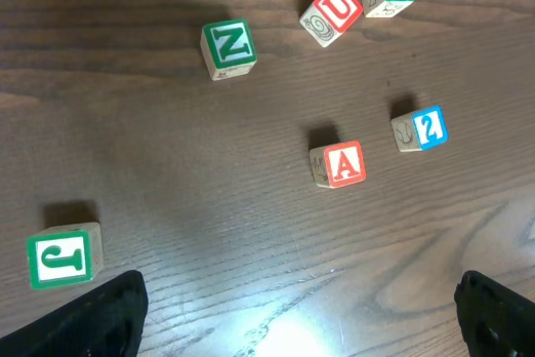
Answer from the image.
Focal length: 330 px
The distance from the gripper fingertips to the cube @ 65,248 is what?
Around 6.3 in.
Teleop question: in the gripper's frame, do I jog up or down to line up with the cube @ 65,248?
Down.
